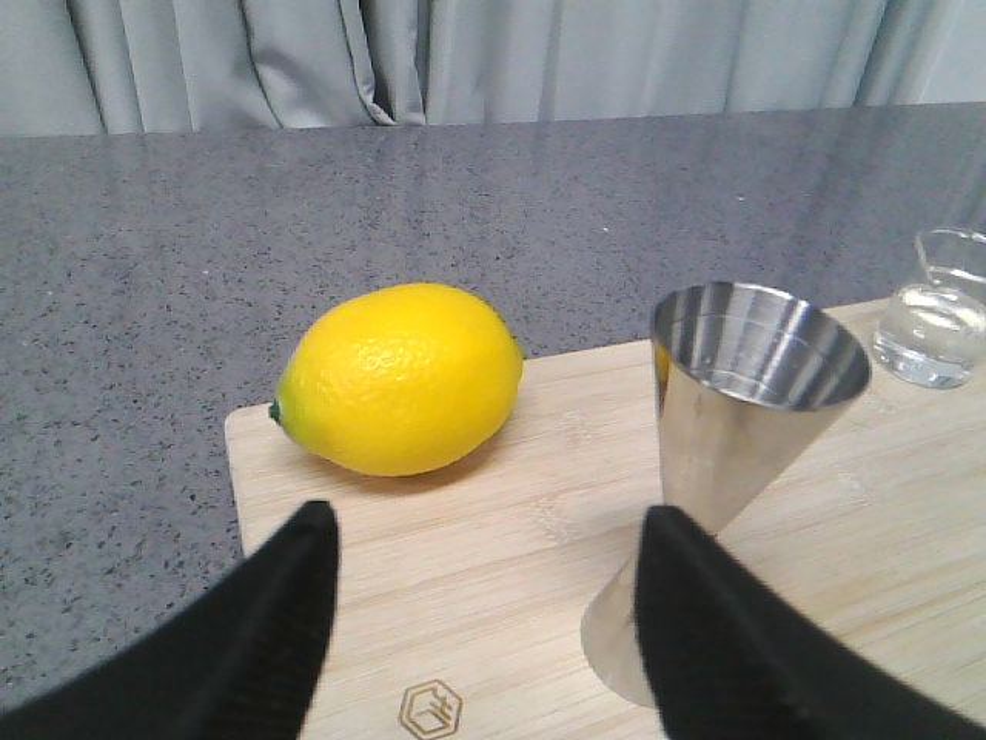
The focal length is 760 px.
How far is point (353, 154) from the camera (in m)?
0.55
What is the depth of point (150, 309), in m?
0.38
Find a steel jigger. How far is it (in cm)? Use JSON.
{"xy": [758, 369], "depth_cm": 18.3}
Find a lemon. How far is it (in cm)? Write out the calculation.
Location: (402, 378)
Opposite edges: (308, 331), (499, 426)
Size in pixels = sqrt((499 - 308)**2 + (426 - 331)**2) = 213 px
Actual size ~ 7.4 cm
Distance from the camera = focal length * actual size / size in pixels = 760 * 7.4 / 213 = 26.4 cm
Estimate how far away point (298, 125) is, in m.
0.58
